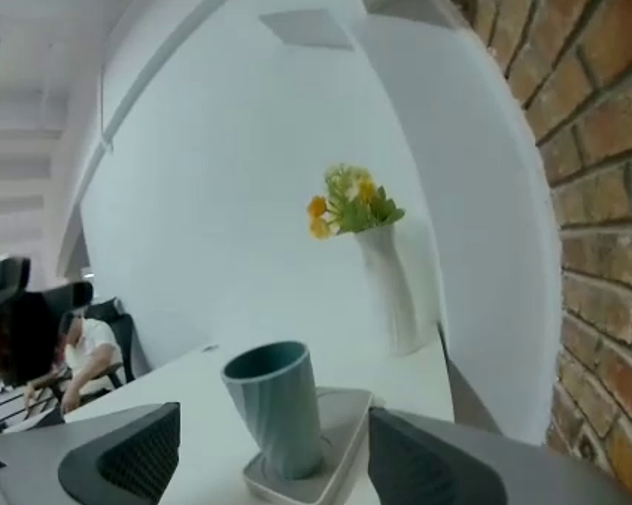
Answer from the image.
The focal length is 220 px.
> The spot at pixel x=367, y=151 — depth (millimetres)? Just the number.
487
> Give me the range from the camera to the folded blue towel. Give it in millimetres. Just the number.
not in the image
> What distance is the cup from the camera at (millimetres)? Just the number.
136
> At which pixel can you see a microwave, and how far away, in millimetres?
no microwave in this image
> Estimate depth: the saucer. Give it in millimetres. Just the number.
141
